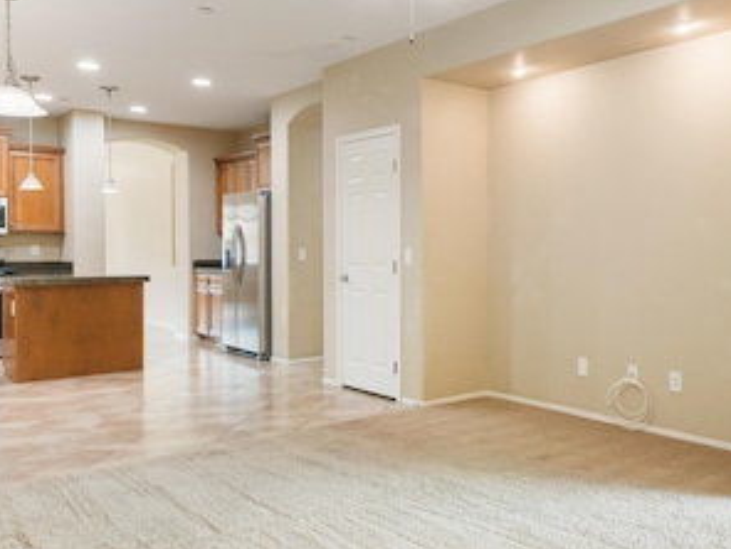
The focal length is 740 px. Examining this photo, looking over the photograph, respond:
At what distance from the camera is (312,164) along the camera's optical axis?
7.76m

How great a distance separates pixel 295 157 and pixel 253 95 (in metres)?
0.75

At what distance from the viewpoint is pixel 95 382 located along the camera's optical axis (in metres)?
6.80

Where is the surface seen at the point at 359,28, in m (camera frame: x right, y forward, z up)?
(-0.03, 5.28, 1.78)

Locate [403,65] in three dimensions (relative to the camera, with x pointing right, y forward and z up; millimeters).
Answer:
(309, 5556, 1594)

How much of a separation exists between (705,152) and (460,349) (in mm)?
2358

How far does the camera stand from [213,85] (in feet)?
23.6

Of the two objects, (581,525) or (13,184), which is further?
(13,184)

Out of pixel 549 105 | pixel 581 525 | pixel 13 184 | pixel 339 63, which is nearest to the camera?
pixel 581 525

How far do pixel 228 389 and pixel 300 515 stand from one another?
3.10m

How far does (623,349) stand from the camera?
15.8 ft

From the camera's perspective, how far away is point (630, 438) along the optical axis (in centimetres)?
448

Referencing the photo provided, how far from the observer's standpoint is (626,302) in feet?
15.7

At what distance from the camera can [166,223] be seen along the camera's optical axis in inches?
454

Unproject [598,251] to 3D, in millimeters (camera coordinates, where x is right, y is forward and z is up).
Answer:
(1616, 4945, 165)

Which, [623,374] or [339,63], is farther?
[339,63]

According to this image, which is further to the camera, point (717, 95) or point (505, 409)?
point (505, 409)

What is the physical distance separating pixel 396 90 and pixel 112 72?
2.73m

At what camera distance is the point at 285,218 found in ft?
24.7

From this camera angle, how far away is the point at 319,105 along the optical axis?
23.1ft

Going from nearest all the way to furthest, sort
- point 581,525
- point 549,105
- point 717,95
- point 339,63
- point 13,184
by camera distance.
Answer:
point 581,525 < point 717,95 < point 549,105 < point 339,63 < point 13,184

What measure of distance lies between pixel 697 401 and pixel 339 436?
222 centimetres

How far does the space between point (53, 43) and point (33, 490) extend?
11.5ft
